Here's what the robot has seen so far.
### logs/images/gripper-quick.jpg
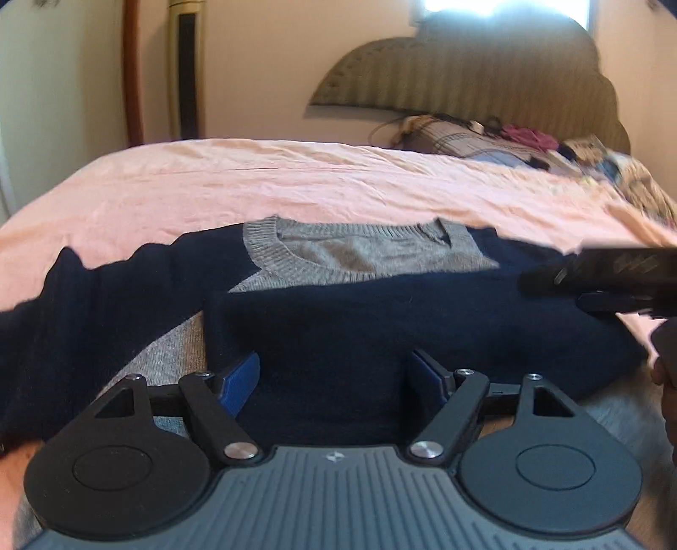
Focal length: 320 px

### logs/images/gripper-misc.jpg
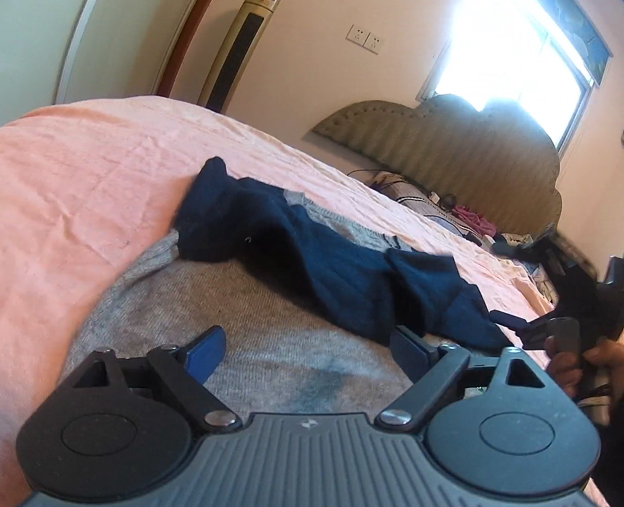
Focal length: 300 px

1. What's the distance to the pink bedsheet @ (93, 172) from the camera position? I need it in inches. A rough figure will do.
Maybe 8in.
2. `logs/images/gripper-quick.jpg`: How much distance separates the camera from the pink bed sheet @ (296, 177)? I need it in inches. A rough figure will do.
Depth: 12in.
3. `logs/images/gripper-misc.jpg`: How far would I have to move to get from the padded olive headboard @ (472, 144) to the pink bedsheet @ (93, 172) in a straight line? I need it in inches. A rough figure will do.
It's about 63in.
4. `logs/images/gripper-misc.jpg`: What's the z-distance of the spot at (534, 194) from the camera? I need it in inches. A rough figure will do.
It's roughly 58in from the lens.
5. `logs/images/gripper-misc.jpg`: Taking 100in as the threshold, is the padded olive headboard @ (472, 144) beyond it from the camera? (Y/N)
N
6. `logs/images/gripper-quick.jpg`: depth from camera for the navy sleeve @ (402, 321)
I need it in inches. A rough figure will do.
Somewhere near 6in.
